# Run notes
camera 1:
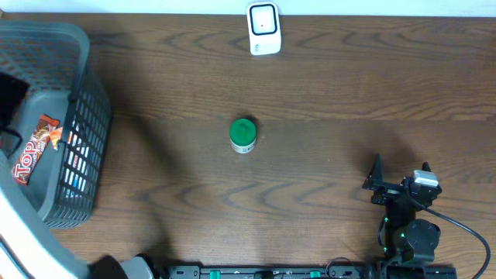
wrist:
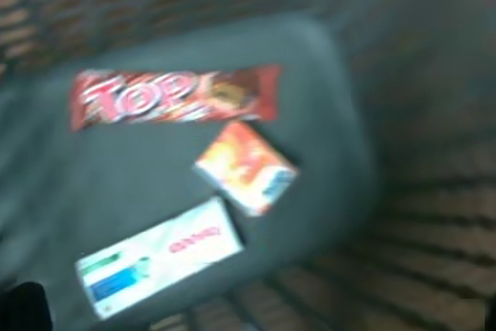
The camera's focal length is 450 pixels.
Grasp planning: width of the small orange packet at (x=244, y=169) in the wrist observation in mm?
Approximately 76 millimetres
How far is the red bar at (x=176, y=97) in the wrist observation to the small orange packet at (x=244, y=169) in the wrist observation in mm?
Approximately 87 millimetres
